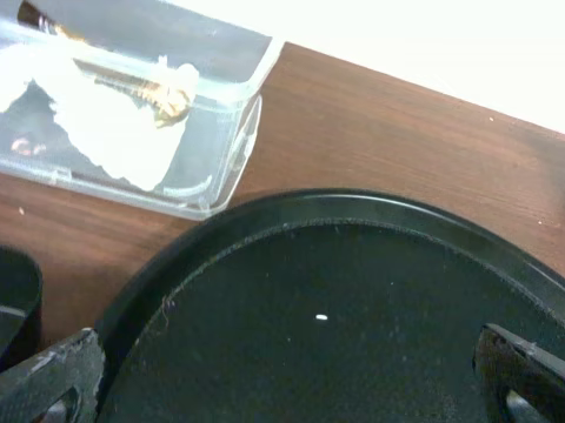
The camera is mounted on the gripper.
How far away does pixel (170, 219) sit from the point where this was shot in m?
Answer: 0.264 m
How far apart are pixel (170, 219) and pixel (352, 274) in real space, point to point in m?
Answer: 0.131 m
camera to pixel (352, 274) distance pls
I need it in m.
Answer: 0.265 m
